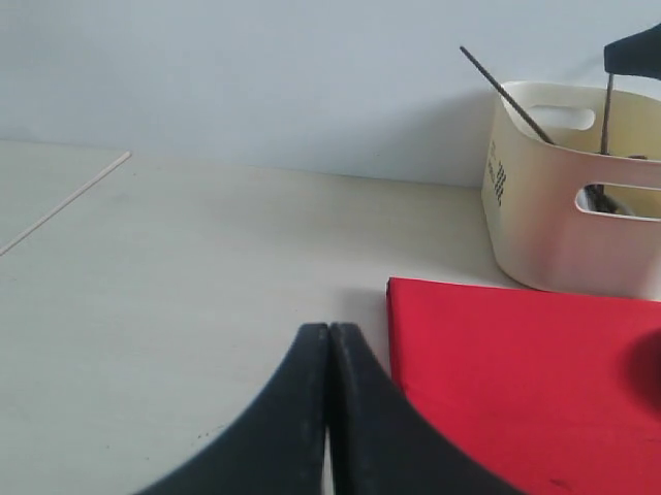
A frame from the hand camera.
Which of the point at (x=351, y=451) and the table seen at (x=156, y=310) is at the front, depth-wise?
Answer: the point at (x=351, y=451)
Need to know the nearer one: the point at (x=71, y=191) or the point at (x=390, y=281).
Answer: the point at (x=390, y=281)
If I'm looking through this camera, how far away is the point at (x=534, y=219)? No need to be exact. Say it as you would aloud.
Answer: forty-five centimetres
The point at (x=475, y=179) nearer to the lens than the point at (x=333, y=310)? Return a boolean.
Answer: false
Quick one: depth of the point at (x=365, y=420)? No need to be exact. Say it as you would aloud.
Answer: eight centimetres
